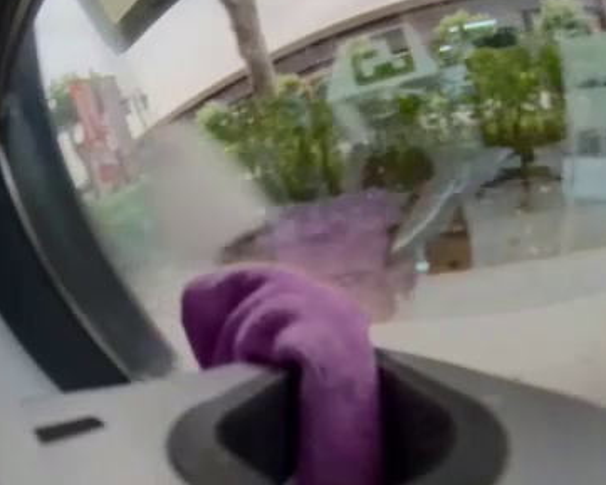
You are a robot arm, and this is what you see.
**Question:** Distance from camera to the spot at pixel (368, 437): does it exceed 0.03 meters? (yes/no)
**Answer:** Yes.

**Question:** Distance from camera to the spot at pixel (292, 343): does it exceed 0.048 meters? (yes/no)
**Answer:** Yes.

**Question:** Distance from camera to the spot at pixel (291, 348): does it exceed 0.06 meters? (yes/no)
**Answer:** Yes.

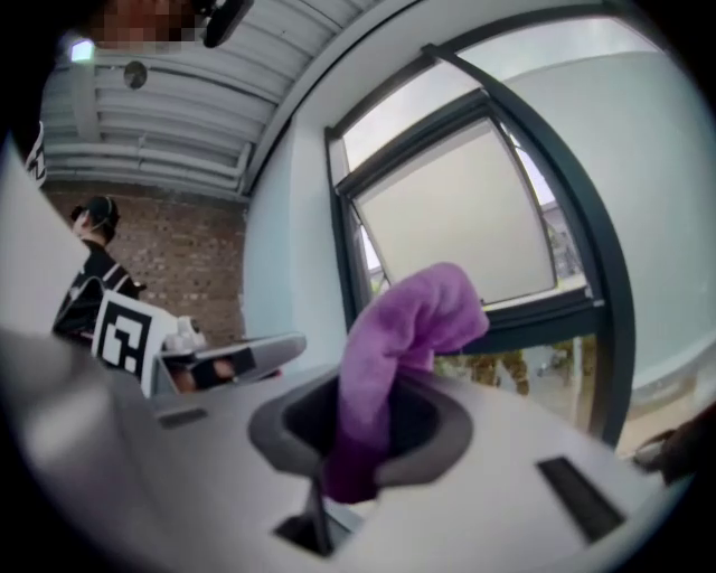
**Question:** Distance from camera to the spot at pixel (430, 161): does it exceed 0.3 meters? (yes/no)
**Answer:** Yes.

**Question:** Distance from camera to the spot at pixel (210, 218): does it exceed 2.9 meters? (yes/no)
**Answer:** No.

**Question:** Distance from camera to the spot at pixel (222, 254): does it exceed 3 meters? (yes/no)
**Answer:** No.

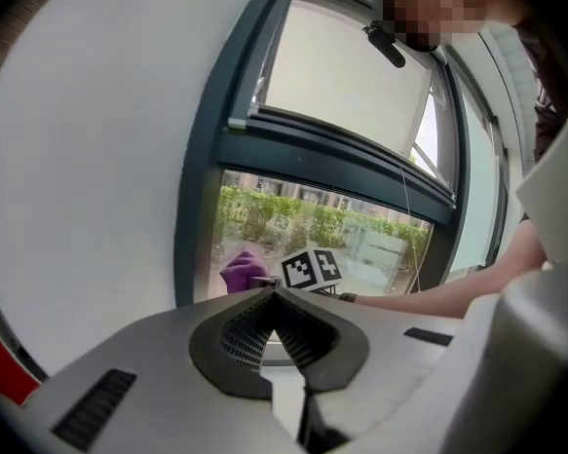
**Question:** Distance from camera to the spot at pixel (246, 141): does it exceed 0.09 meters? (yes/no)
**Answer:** Yes.

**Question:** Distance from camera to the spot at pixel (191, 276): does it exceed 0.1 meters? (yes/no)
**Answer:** Yes.

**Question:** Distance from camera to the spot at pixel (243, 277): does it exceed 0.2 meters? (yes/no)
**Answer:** Yes.

